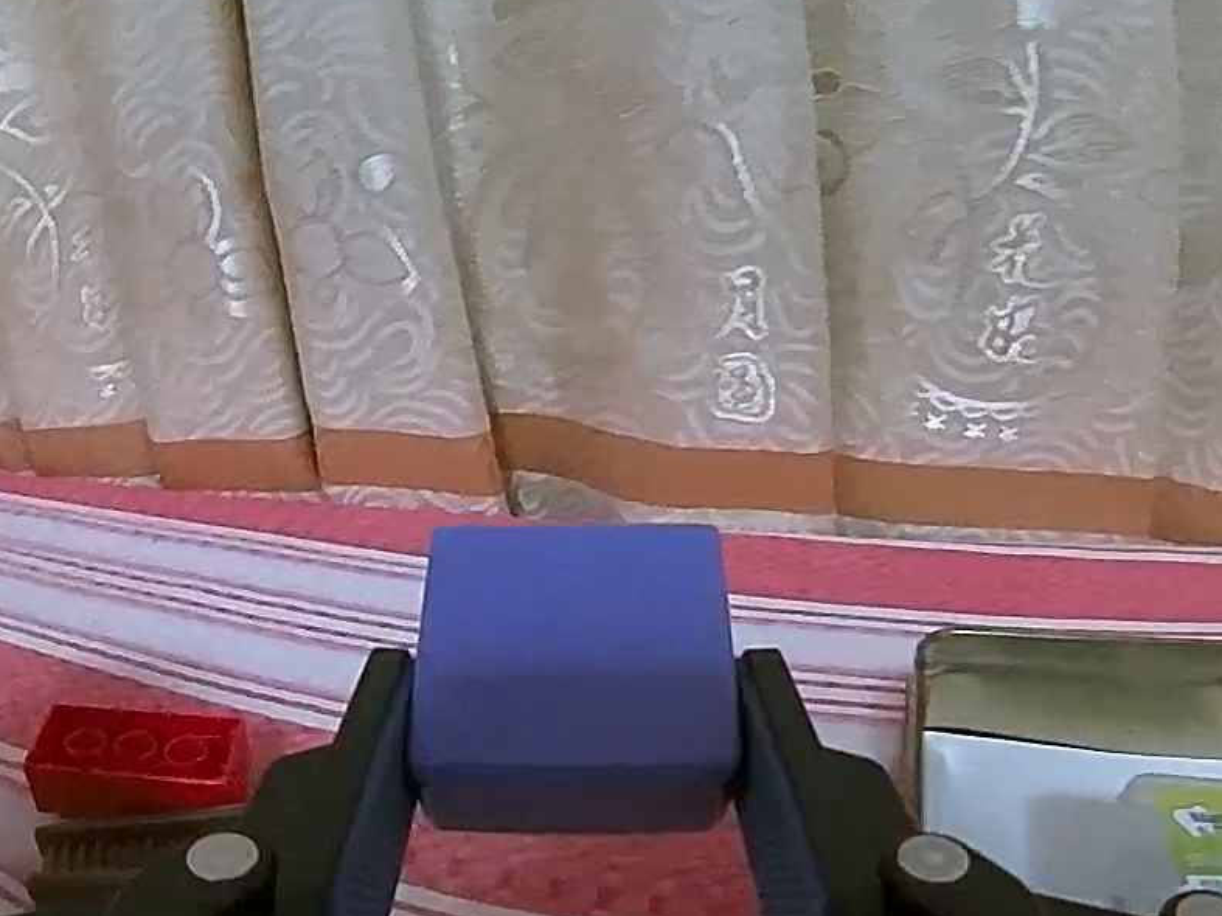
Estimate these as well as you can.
Operator: In a left-right flipped copy of this picture, which side would the purple block at [570, 687] be on relative to the red toy brick at [95, 756], right or left?
a. left b. right
Robot: a. left
Operator: Moving leftward in the image from the red toy brick at [95, 756], is the gripper heading toward or away from the purple block at [570, 687]?
a. away from b. toward
Robot: a. away from
Operator: If a ripple spread out evenly in all directions from the camera, which object would it pass first, the red toy brick at [95, 756] or the purple block at [570, 687]?
a. the purple block b. the red toy brick
Robot: a. the purple block
Operator: Would `dist(the purple block at [570, 687]) > dist(the red toy brick at [95, 756])` evaluate to true, with dist measured from the camera?
a. yes b. no
Robot: b. no
